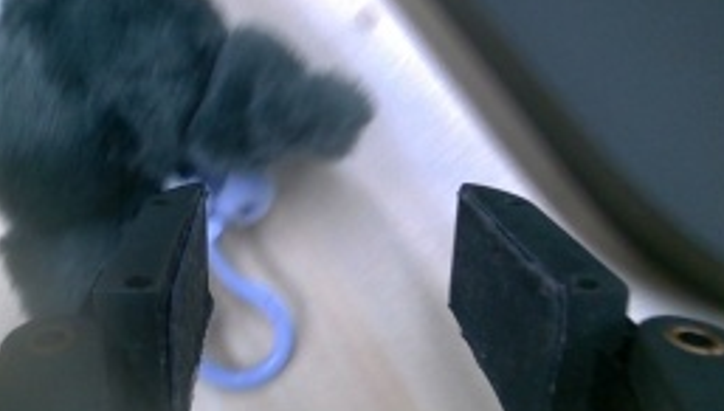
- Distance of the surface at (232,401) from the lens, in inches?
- Approximately 6.0 in.
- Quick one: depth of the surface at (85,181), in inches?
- Approximately 5.0 in.
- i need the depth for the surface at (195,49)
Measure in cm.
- Approximately 13.0 cm.
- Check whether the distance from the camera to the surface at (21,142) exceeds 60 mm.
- Yes.
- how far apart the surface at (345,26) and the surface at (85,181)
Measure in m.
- Approximately 0.082 m.
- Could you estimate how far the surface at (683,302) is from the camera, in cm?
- Approximately 14.8 cm.
